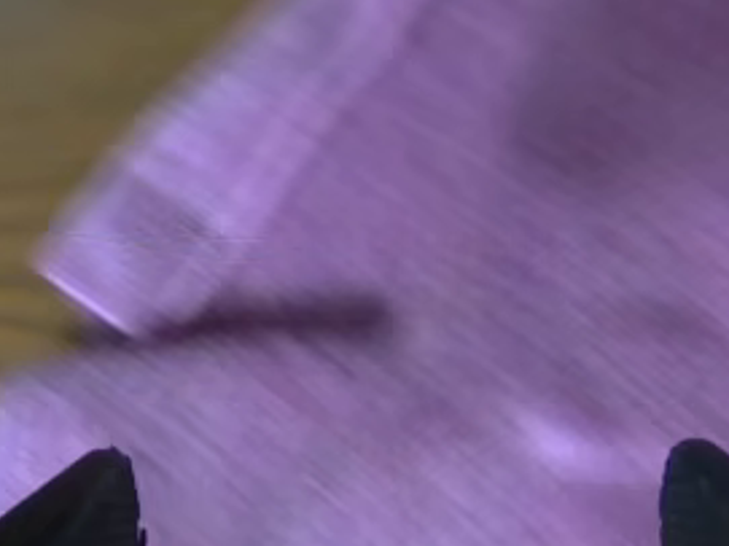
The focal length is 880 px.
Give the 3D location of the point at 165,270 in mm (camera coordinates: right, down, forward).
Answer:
(-53, -1, 238)

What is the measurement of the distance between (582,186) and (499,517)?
0.08 m

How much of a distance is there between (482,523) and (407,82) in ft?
0.34

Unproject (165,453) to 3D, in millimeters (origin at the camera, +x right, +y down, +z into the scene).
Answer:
(-53, 48, 239)

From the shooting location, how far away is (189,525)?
23.6cm

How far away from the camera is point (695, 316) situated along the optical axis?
17.8 cm

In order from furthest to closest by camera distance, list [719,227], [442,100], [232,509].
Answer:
[232,509] > [442,100] > [719,227]

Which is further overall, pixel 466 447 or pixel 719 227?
pixel 466 447

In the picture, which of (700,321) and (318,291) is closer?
(700,321)

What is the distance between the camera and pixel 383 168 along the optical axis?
208mm

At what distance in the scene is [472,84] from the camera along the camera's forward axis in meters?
0.20

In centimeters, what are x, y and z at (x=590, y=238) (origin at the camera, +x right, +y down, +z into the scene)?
(4.9, -0.8, 18.7)

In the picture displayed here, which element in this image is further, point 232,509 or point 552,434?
point 232,509

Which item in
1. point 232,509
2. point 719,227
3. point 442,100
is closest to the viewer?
point 719,227

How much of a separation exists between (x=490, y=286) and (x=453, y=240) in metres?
0.01

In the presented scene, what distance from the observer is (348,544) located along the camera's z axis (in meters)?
0.21

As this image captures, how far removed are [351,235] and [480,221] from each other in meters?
0.03

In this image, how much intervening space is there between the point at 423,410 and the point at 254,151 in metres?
0.08

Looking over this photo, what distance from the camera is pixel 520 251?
19.4 cm

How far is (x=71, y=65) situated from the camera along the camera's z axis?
251 mm

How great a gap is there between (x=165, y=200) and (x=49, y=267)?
0.05 m

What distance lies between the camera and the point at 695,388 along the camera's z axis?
0.18 m

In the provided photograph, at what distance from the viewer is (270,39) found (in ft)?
0.72
